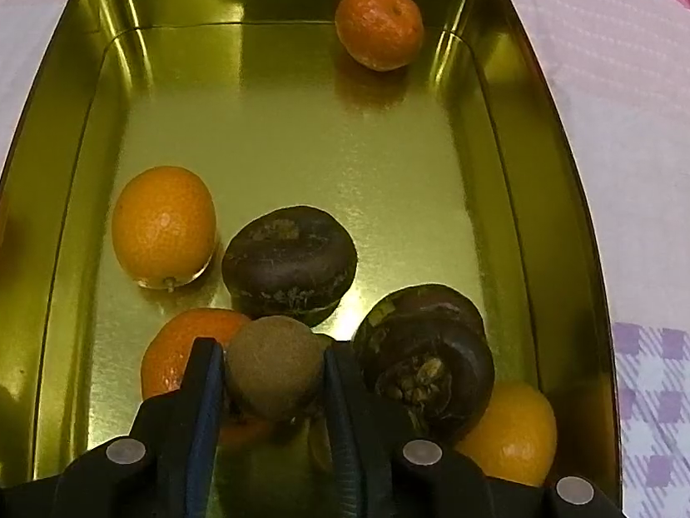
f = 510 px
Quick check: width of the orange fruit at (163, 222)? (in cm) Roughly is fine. Something like 3 centimetres.
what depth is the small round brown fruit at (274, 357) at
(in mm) Somewhere near 111 millimetres.
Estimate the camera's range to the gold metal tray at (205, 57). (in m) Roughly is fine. Its depth is about 0.22 metres.
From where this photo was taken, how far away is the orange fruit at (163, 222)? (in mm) 155 millimetres from the camera.
